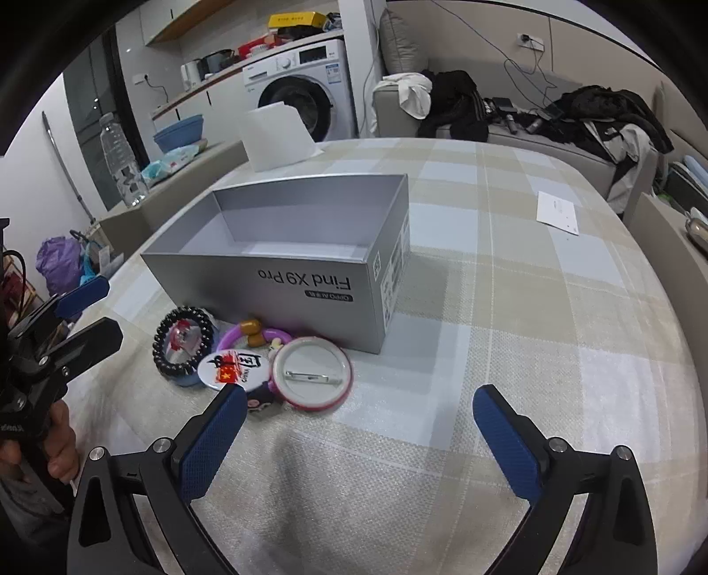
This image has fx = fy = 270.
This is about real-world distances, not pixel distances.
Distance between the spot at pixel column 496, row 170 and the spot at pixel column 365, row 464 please About 38.5 centimetres.
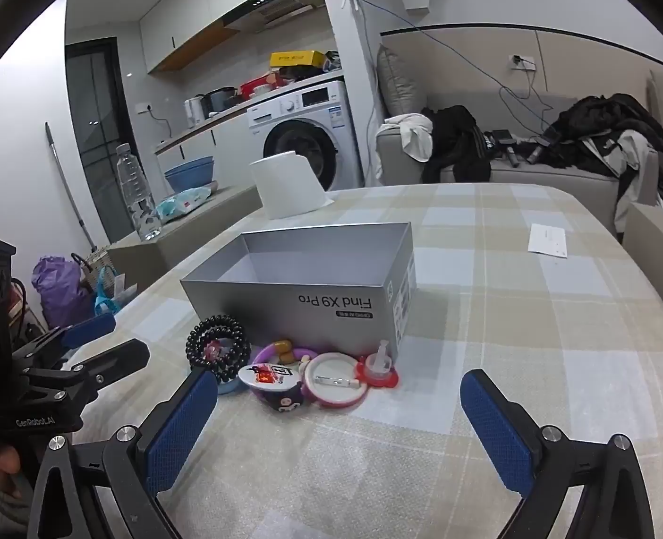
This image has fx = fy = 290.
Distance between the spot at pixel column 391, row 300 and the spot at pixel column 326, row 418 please About 8.3 centimetres.
